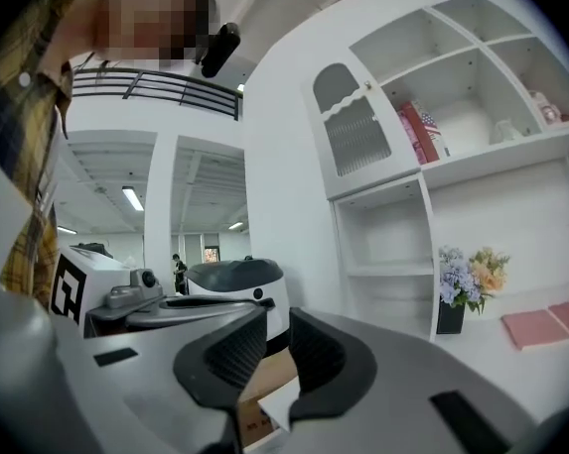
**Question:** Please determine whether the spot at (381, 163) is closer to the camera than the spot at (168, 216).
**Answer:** Yes

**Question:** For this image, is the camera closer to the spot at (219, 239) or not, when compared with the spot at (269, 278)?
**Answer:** No

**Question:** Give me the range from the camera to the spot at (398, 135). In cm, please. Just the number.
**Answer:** 31.3

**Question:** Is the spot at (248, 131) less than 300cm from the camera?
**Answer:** Yes

